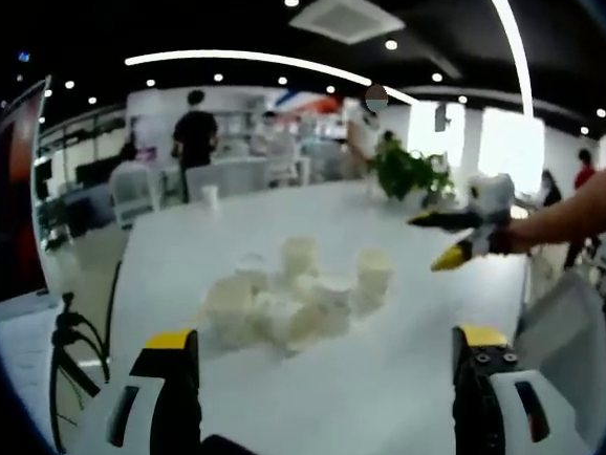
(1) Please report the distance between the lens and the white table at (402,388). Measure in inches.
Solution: 8.1 in
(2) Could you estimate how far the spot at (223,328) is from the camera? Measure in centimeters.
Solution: 25.6 cm
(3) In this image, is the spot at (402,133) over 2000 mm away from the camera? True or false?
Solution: true
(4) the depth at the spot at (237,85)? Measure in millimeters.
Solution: 4166 mm
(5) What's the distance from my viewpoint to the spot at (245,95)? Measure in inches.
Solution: 172.4 in
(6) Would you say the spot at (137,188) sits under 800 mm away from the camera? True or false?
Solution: false
